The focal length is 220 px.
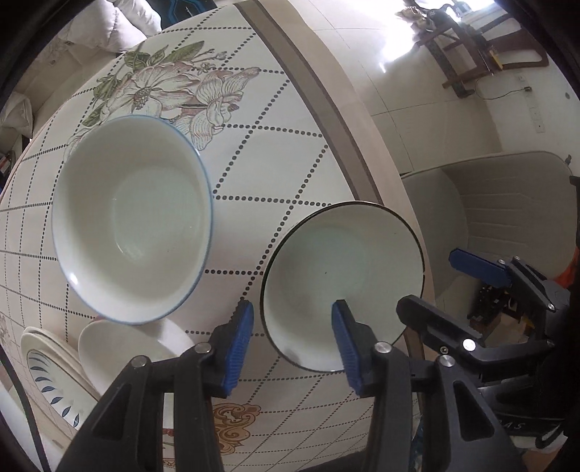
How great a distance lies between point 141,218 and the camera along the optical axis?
14.6cm

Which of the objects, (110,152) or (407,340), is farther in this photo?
(407,340)

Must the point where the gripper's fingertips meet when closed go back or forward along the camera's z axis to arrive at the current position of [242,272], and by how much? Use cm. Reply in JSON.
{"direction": "forward", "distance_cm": 4.0}

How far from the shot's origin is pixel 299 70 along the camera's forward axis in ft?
0.486

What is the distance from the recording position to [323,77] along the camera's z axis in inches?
6.02

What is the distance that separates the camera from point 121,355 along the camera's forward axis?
0.519 ft

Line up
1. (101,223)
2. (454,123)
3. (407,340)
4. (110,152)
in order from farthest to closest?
(454,123)
(407,340)
(101,223)
(110,152)

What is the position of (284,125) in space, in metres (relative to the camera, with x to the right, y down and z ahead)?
(-0.006, -0.096, 0.156)

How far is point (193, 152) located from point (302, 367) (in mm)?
139

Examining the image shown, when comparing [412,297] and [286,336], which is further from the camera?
[286,336]

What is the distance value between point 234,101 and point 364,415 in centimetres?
40.1

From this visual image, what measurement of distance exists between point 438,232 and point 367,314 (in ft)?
1.754

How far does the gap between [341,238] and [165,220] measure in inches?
5.47

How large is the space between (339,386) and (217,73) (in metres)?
0.335

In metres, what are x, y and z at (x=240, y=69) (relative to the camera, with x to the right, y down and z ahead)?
(-0.043, -0.148, 0.139)

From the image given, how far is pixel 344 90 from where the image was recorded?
0.520 feet

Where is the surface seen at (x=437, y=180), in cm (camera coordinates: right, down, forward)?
(42.2, -19.3, 52.2)

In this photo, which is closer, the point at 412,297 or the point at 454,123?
the point at 412,297

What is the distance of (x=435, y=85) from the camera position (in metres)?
0.932

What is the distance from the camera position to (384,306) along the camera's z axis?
0.160m

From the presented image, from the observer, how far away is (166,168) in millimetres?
144

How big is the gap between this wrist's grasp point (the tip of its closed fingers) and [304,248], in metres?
0.054

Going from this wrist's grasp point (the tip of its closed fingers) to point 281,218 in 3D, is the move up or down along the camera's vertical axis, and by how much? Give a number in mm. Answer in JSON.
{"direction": "up", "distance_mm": 57}

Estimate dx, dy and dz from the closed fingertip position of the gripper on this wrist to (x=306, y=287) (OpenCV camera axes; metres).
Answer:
(0.013, -0.002, 0.050)

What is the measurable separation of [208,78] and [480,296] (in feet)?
6.694

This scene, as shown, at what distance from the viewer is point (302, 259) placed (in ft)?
0.573

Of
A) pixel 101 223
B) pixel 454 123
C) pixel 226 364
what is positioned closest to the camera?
pixel 226 364
